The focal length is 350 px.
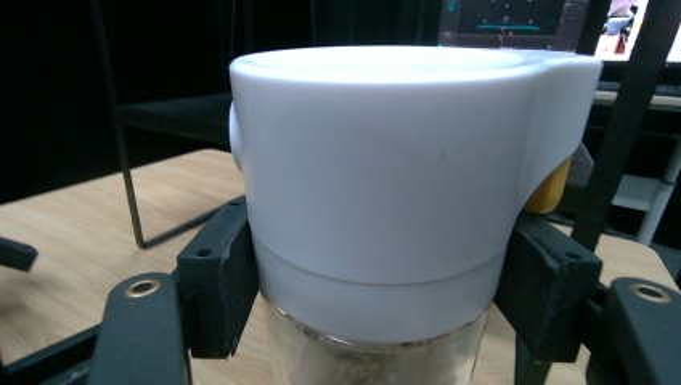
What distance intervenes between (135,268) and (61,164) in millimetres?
923

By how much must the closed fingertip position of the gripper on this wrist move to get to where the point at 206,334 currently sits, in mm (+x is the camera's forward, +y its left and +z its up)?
(-40, 37, -21)

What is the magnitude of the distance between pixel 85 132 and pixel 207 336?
4.227ft

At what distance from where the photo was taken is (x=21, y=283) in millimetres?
348

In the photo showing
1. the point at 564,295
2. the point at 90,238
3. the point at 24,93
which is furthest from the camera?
the point at 24,93

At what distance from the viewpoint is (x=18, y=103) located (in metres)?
0.93

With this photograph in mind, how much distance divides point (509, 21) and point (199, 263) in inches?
79.99

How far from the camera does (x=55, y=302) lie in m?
0.33

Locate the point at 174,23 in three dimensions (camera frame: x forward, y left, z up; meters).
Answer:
(1.275, 0.608, 0.629)

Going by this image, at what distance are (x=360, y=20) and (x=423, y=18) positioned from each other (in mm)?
499

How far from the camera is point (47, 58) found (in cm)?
96.5

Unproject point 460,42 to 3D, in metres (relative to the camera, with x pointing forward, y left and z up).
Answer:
(1.816, -0.632, 0.793)

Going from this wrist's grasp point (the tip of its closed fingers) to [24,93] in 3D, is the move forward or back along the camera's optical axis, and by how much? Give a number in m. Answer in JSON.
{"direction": "forward", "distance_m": 0.823}

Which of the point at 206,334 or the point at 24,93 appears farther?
the point at 24,93

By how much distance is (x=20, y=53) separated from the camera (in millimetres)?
919

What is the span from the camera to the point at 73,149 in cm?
105.9

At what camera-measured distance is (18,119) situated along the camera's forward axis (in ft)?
3.06

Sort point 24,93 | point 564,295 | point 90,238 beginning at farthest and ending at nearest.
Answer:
1. point 24,93
2. point 90,238
3. point 564,295

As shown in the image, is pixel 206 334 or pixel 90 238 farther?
pixel 90 238

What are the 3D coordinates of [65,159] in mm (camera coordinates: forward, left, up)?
(1047, 831, 103)

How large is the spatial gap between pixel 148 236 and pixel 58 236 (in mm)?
107

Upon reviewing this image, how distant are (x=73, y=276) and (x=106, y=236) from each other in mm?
77

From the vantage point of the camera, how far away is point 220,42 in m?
1.44

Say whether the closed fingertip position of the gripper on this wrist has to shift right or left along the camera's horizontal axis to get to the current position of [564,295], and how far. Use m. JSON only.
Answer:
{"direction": "right", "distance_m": 0.035}

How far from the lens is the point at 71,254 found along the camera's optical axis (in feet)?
1.29

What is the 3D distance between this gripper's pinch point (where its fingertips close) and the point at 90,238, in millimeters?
443
